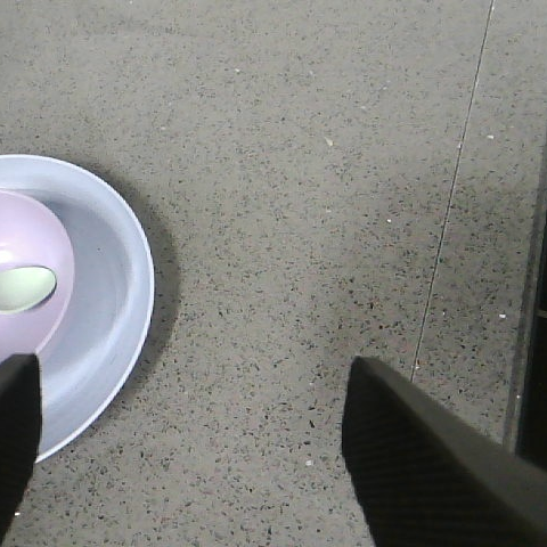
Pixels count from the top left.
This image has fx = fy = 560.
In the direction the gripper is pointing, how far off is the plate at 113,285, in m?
0.236 metres.

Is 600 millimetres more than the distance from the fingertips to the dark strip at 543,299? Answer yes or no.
Yes.

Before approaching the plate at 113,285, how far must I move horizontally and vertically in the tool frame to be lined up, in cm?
Left by 5.3 centimetres, down by 8.0 centimetres.

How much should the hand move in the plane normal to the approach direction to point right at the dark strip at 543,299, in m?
Right by 0.208 metres, down by 0.075 metres.

